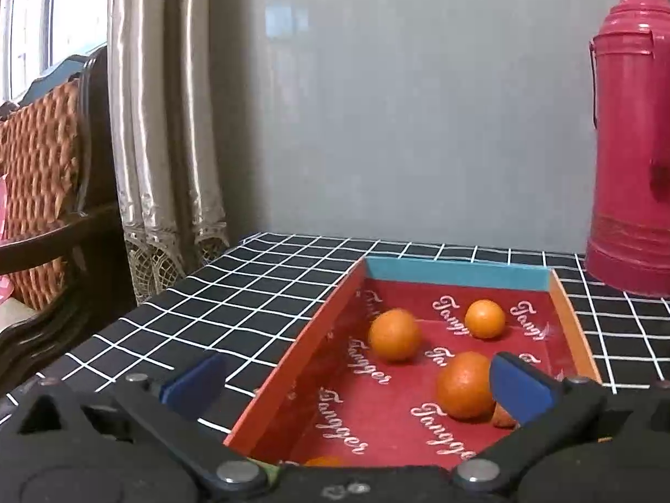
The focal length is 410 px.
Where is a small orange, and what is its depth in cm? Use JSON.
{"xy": [395, 335], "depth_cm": 28.9}
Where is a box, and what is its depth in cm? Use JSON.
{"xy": [343, 406], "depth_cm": 25.4}
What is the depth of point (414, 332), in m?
0.294
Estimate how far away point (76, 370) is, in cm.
28.5
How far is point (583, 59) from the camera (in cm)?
44.1
